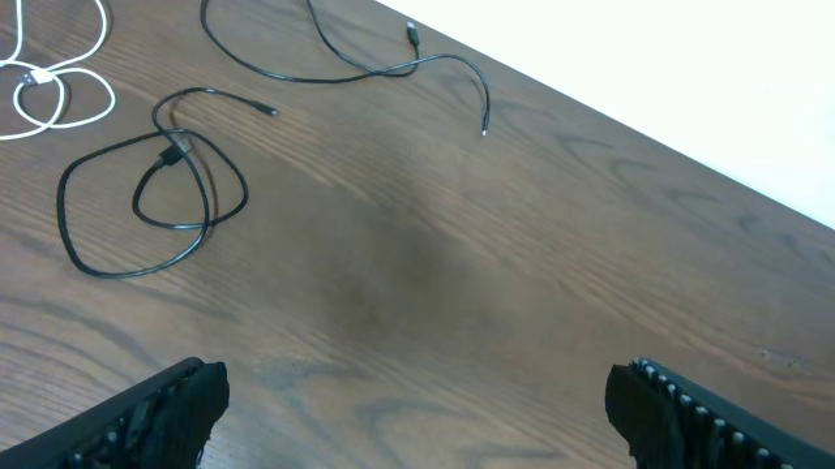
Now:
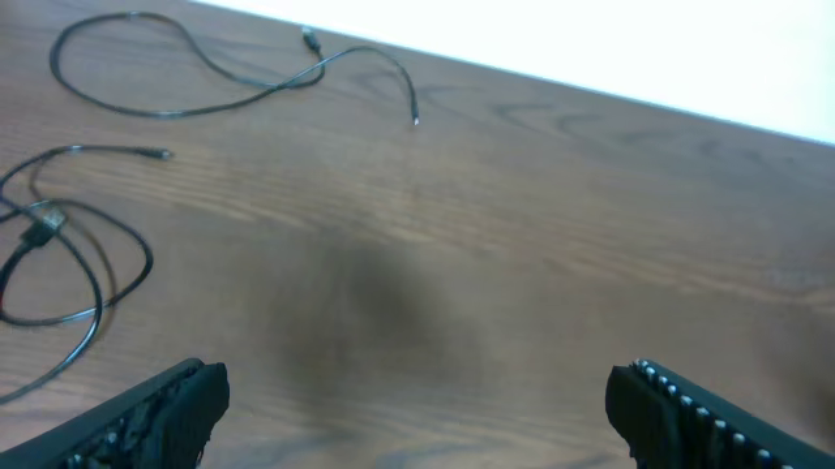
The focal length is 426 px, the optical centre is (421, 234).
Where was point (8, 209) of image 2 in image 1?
[155, 129]
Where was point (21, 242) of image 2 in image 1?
[159, 159]
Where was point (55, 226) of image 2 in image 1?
[184, 151]
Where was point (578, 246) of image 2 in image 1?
[592, 279]
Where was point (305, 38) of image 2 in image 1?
[408, 32]
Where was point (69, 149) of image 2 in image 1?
[204, 90]
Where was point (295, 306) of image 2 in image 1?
[346, 264]
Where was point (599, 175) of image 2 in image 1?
[633, 221]
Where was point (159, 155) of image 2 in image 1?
[269, 112]
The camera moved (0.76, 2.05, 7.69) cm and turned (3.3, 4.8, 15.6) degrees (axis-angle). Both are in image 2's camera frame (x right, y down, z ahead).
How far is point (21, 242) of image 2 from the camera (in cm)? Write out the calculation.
Same point in image 1: (159, 159)
Lens distortion: small
Without the rotation = (159, 159) rotated by (-3.3, -4.8, -15.6) degrees = (100, 262)
Parallax in x = 100 − 21 = 79 px
Pixels from centre = 100 − 421 = -321 px
Depth = (focal length × move right − pixels from centre × move ahead) ÷ parallax = (426 × 0.76 − (-321) × 7.69) ÷ 79 = (323.76 − (-2468.49)) ÷ 79 = 2792.25 ÷ 79 = 35.3 cm
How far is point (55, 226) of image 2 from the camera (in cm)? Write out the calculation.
Same point in image 1: (184, 151)
Lens distortion: small
Without the rotation = (184, 151) rotated by (-3.3, -4.8, -15.6) degrees = (125, 247)
Parallax in x = 125 − 55 = 70 px
Pixels from centre = 125 − 421 = -296 px
Depth = (focal length × move right − pixels from centre × move ahead) ÷ parallax = (426 × 0.76 − (-296) × 7.69) ÷ 70 = (323.76 − (-2276.24)) ÷ 70 = 2600 ÷ 70 = 37.1 cm
